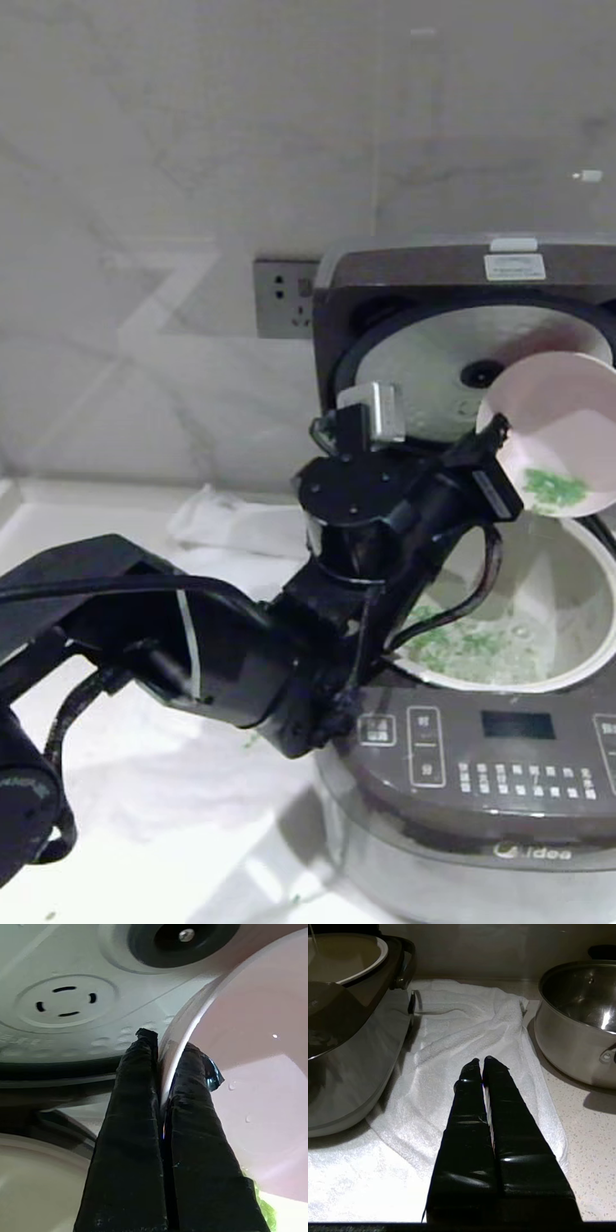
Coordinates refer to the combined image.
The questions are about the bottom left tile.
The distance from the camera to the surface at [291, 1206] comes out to 18.9 centimeters.
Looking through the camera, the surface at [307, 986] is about 16.5 centimeters away.
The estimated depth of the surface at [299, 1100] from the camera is 19.0 centimeters.
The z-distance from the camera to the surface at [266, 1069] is 18.2 centimeters.
